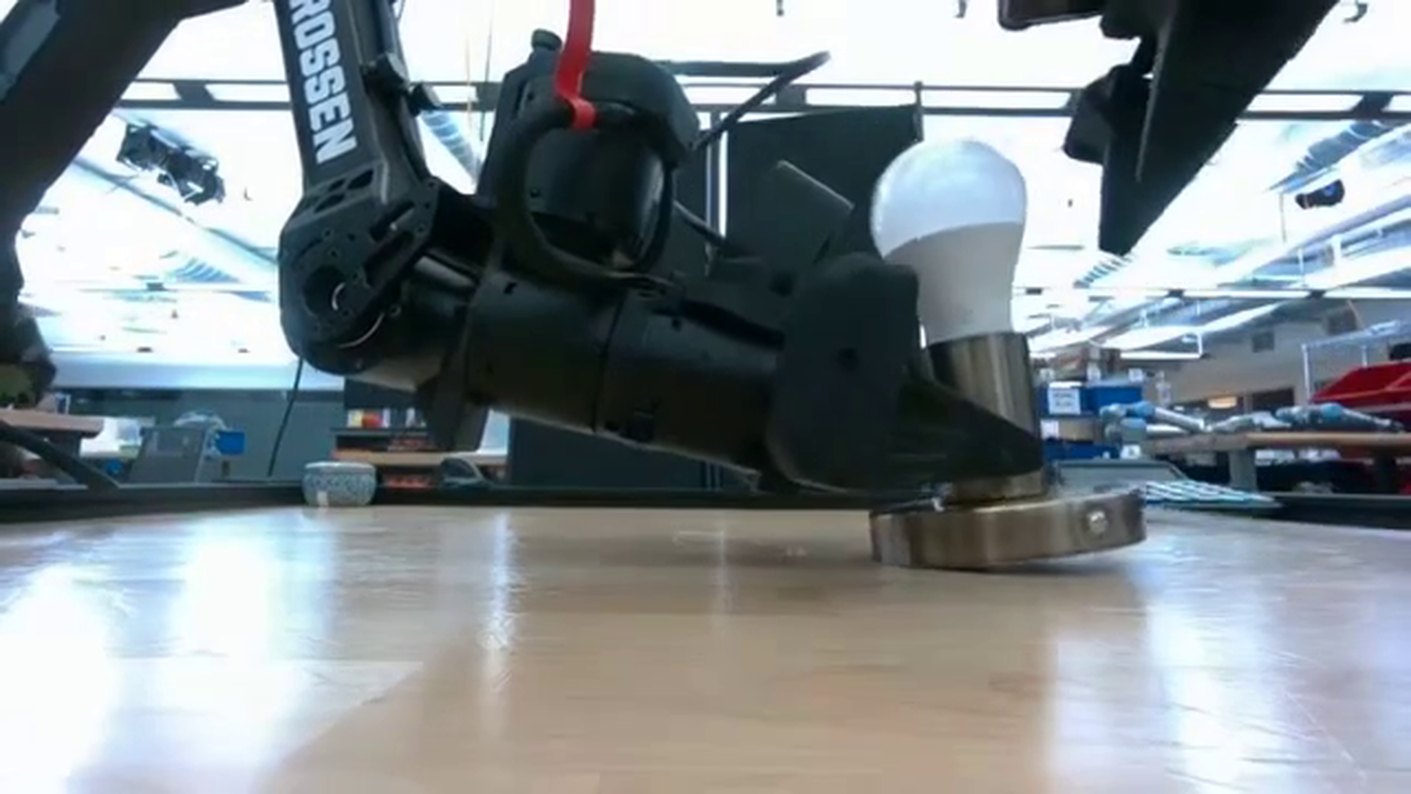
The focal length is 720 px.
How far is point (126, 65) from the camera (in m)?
0.364
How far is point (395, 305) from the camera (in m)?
0.256
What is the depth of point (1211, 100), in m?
0.232
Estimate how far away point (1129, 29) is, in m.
0.304
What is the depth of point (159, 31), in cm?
36.4
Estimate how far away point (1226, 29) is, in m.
0.233
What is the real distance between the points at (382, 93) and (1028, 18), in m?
0.278
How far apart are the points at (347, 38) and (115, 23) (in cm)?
15.9
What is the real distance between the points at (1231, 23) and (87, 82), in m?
0.495
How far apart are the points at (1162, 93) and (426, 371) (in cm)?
28.2
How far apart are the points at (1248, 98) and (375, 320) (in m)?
0.302
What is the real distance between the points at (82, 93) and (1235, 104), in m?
0.501
